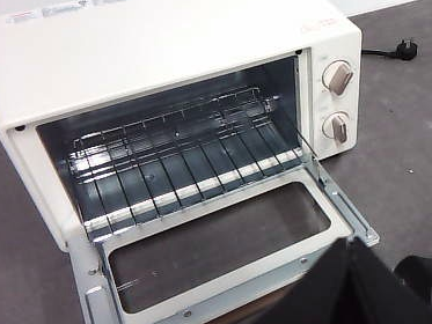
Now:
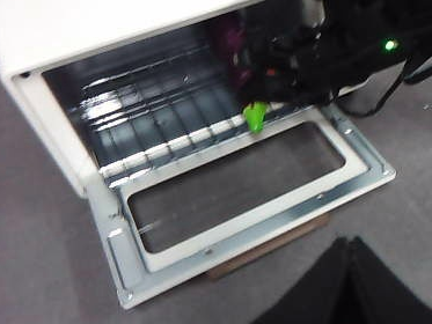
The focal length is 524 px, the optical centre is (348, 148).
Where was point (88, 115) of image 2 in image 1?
[77, 167]
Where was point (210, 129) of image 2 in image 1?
[197, 185]
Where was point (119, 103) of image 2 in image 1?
[108, 156]
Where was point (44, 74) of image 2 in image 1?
[38, 128]
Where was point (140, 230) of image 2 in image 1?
[119, 288]
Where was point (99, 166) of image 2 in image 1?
[83, 219]
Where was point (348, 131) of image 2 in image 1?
[334, 193]
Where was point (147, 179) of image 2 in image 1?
[131, 235]
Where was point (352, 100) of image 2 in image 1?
[340, 161]
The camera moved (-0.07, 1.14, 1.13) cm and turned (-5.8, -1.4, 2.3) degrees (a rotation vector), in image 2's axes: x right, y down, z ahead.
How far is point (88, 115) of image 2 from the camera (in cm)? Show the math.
Same point in image 1: (77, 167)
Lens distortion: small
With the camera's turn undone = (77, 167) rotated by (5.8, 1.4, -2.3) degrees = (93, 124)
Shift in y = 124 − 115 = 9 px, too small to triangulate
Depth by eye ≈ 61.9 cm
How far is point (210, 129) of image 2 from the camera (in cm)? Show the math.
Same point in image 1: (197, 185)
Lens distortion: small
With the camera's turn undone = (197, 185) rotated by (5.8, 1.4, -2.3) degrees = (212, 138)
Shift in y = 138 − 129 = 9 px, too small to triangulate
Depth by eye ≈ 60.2 cm
